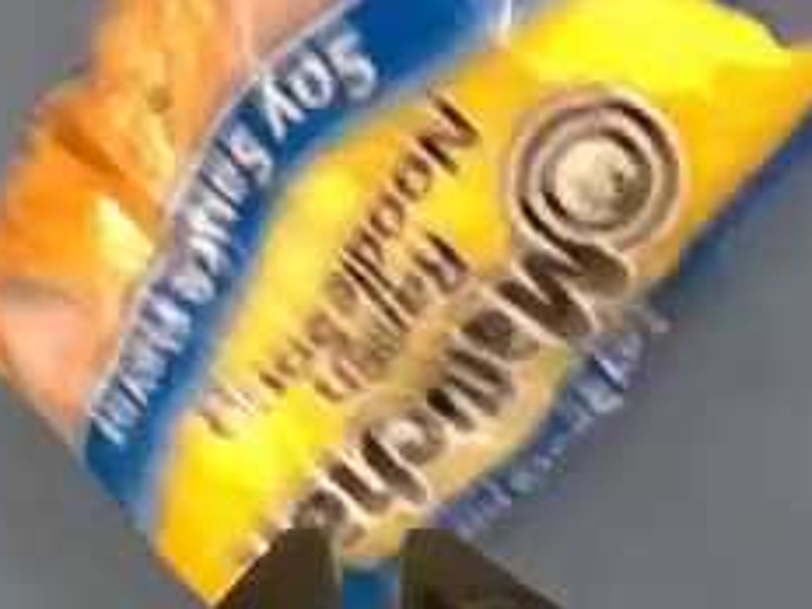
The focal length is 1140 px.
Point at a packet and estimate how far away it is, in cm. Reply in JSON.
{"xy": [414, 127], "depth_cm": 15.7}
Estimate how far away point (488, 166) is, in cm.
15.3
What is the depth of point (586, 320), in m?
0.156
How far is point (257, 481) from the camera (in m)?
0.175
